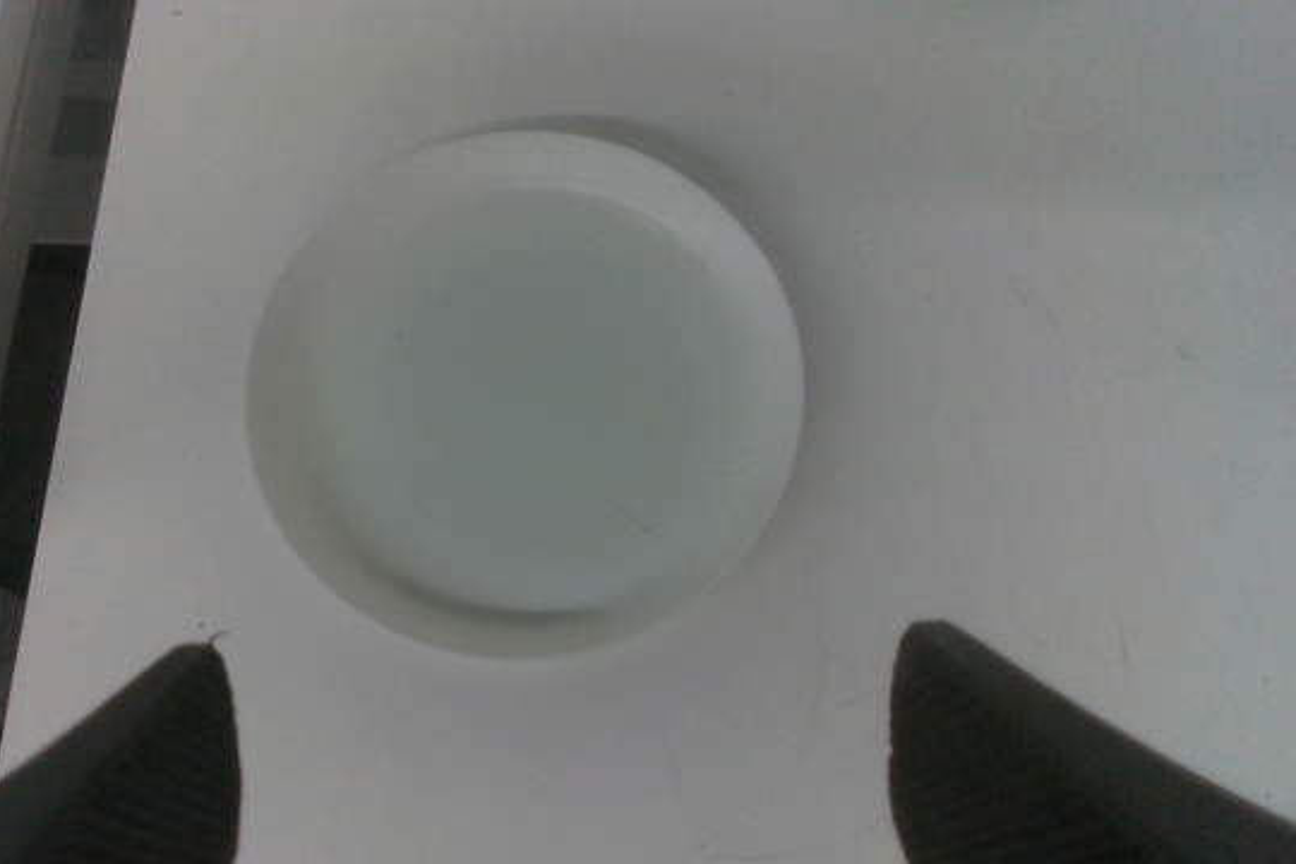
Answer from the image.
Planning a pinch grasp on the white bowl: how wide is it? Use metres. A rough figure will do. 0.18 meters
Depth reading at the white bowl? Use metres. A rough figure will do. 0.37 meters
